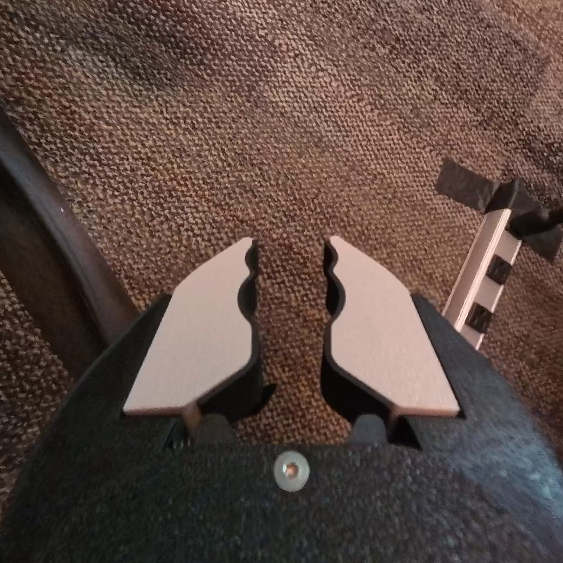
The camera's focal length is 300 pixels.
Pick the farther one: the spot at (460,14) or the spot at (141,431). spot at (460,14)
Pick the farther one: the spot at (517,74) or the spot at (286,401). spot at (517,74)
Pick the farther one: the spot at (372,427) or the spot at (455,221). spot at (455,221)
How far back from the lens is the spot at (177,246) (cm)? 31.4
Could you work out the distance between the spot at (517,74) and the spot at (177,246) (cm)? 51.9
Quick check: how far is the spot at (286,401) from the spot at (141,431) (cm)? 29.0
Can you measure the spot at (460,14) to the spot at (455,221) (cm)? 29.1
